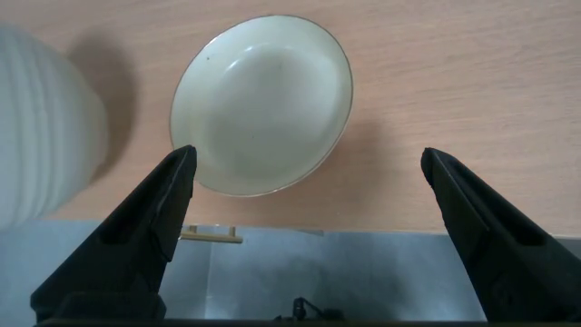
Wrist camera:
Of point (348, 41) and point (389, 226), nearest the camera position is point (389, 226).
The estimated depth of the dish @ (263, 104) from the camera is 26.1 cm.
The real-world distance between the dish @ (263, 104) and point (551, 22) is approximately 21.7 cm.
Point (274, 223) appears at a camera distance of 21.8 cm.
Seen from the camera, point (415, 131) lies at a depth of 21.1 cm.
